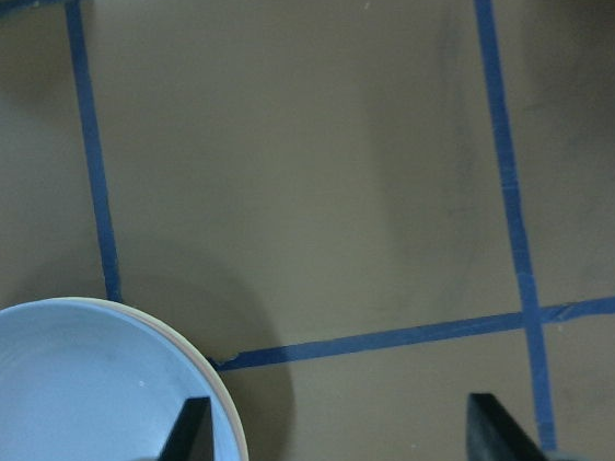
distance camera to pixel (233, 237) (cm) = 30.5
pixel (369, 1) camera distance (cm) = 29.7
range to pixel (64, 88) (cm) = 31.1
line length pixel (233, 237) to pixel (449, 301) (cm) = 13.3
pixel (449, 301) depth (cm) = 29.7
